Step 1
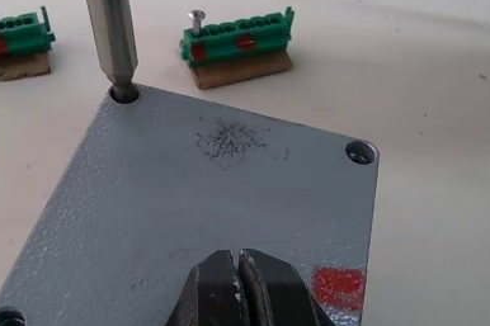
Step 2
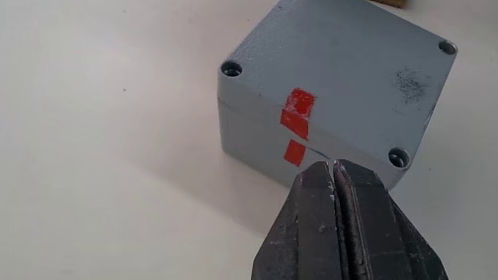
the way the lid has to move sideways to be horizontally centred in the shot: left.
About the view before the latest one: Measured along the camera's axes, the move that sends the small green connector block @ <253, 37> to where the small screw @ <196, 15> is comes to 2.4 cm left, 0.5 cm up and 1.1 cm back.
